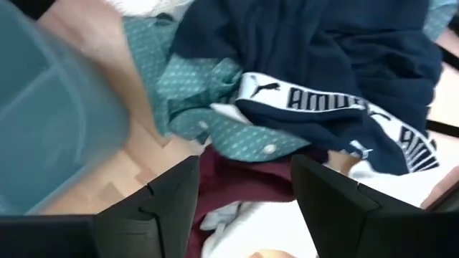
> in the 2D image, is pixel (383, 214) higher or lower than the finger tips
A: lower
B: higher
A
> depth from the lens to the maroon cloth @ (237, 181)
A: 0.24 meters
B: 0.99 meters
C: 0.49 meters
A
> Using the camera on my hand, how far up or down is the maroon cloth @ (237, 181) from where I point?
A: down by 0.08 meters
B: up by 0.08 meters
A
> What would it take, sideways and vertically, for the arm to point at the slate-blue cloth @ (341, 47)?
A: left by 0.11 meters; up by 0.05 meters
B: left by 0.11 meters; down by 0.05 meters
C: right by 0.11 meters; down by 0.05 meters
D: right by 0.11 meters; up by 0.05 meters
D
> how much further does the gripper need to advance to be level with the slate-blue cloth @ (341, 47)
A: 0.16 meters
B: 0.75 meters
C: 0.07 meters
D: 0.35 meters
A
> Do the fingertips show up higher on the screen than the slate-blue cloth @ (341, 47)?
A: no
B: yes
A
